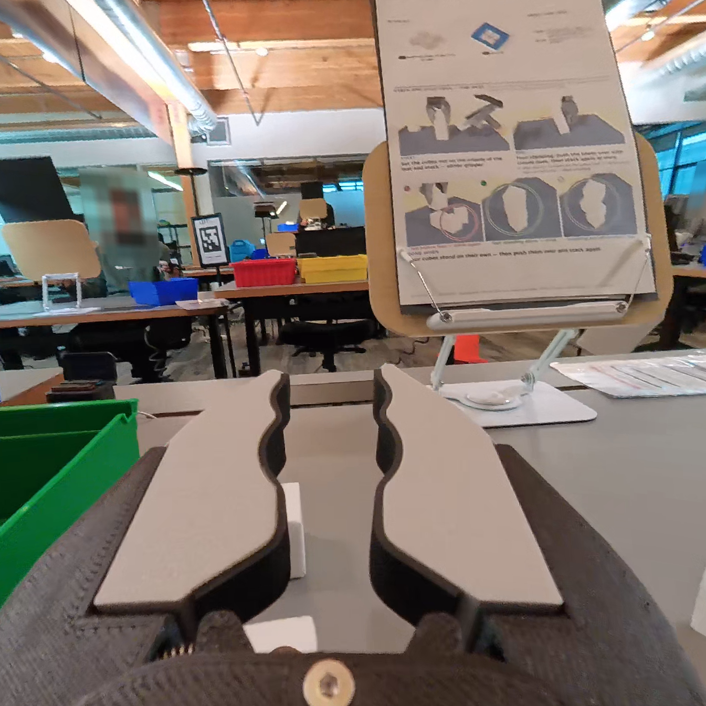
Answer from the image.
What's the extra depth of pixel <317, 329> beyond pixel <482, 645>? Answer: About 220.1 centimeters.
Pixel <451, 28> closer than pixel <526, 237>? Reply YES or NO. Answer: NO.
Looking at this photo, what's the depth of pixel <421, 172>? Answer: About 51.5 centimeters.
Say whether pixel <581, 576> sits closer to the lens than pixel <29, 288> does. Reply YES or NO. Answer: YES.
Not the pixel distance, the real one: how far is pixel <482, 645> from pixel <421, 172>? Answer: About 51.9 centimeters.
